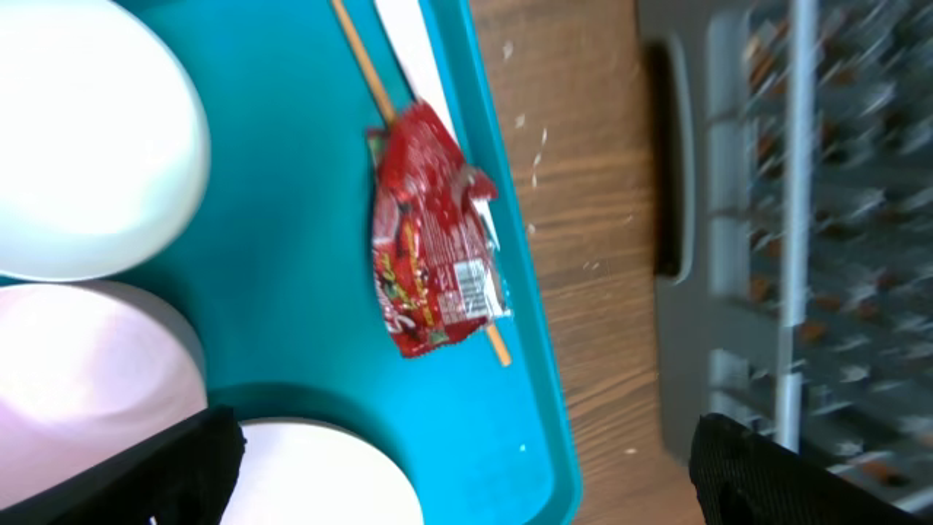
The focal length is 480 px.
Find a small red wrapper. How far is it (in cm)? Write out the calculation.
Location: (432, 257)
Opposite edges: (430, 350), (437, 115)
Apparent size = √((437 - 430)² + (350 - 115)²) = 235 px
Actual size ≈ 12.8 cm
Distance from the camera = focal length · actual size / apparent size = 480 · 12.8 / 235 = 26.1 cm
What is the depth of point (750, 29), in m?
0.229
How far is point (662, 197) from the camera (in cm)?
32.4
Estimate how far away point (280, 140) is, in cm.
25.1
